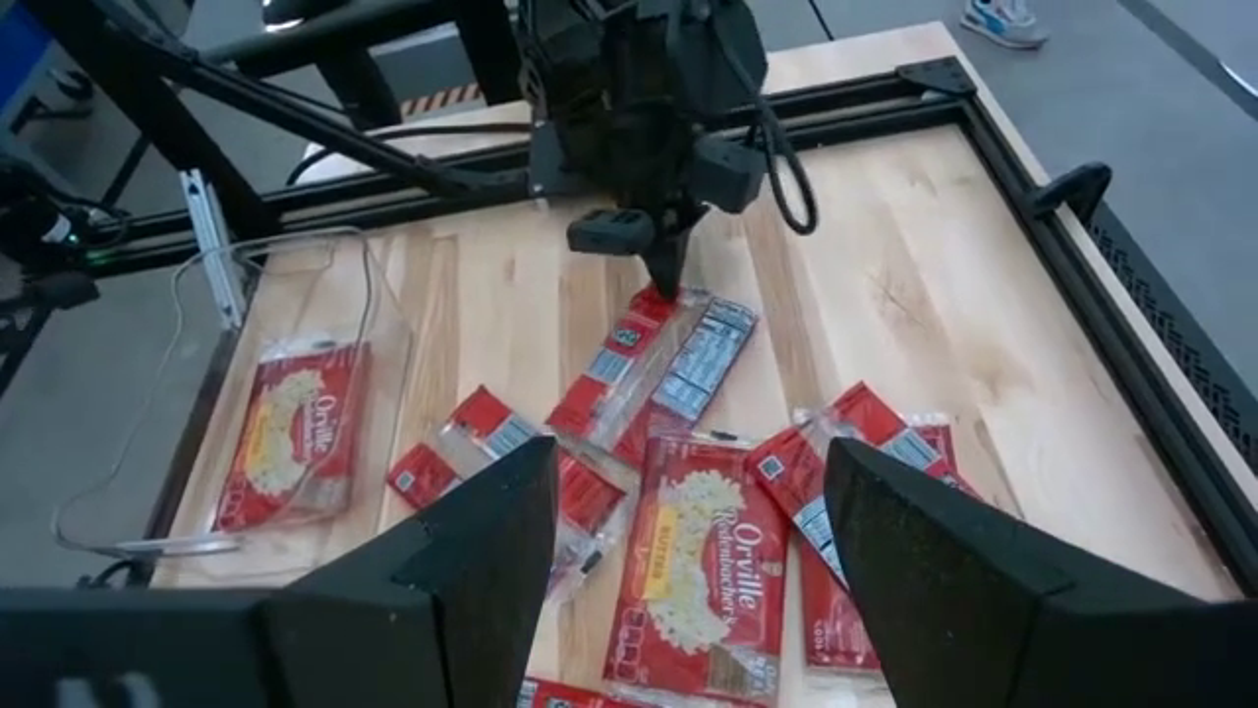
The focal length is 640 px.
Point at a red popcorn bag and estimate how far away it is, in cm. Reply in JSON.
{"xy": [696, 626], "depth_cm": 39.1}
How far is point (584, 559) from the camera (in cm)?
42.3
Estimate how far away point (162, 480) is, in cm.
52.5
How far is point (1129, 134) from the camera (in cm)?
174.0
